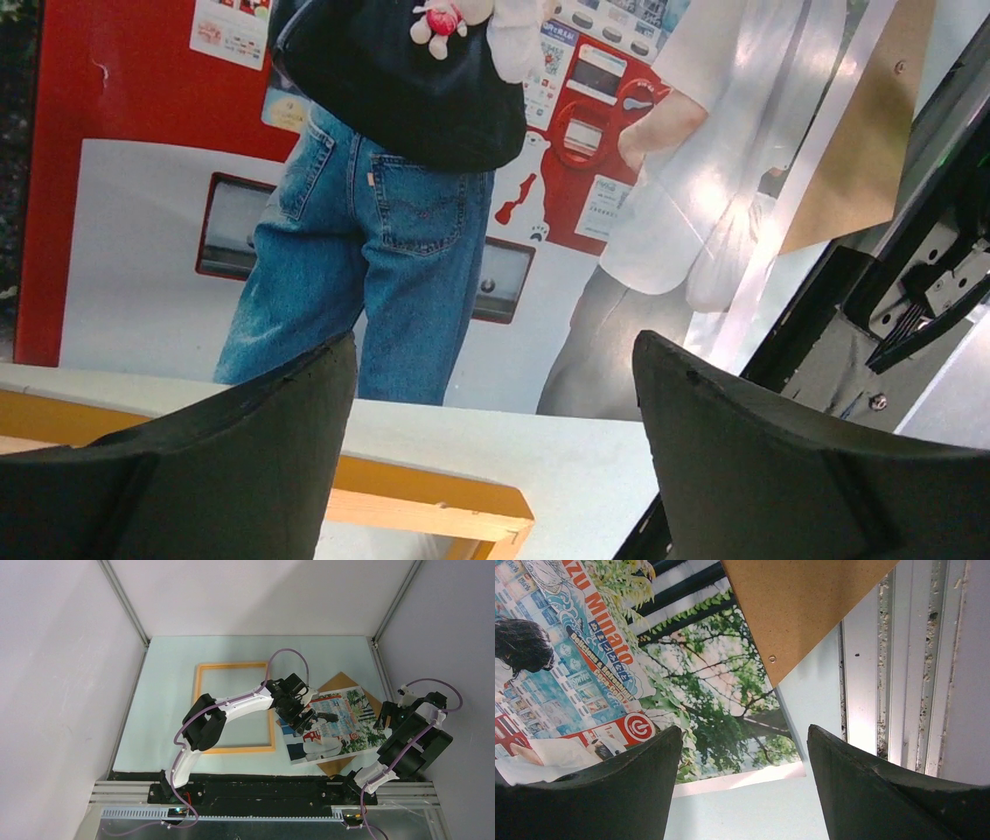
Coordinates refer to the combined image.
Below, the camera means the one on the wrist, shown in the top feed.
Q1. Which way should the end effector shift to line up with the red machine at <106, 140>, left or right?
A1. left

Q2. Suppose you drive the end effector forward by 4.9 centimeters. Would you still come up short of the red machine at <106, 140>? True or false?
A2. false

